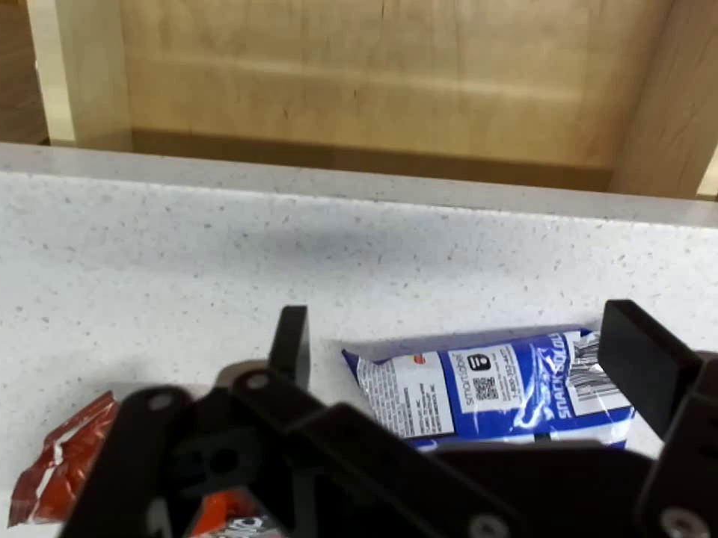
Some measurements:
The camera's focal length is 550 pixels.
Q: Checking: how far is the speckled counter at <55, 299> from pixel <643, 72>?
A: 0.373 meters
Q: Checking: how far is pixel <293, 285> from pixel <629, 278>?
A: 0.160 meters
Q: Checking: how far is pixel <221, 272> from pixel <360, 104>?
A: 0.174 meters
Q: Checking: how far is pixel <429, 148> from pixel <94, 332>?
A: 0.243 meters
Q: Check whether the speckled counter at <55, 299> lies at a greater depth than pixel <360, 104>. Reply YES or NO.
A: NO
